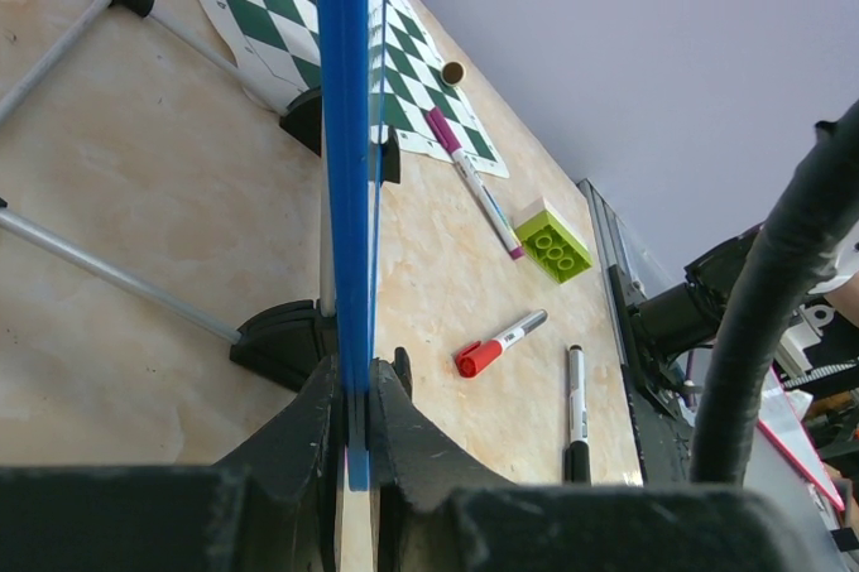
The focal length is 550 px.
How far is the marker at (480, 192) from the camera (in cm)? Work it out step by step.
Real span ≈ 14.3 cm
Edge pixels: (430, 110), (519, 256)
Apparent span = √((519 - 430)² + (256 - 110)²) = 171 px
Distance = focal length · real span / apparent span = 550 · 14.3 / 171 = 46.0 cm
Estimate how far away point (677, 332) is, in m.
0.518
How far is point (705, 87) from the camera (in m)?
0.683
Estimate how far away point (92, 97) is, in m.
0.205
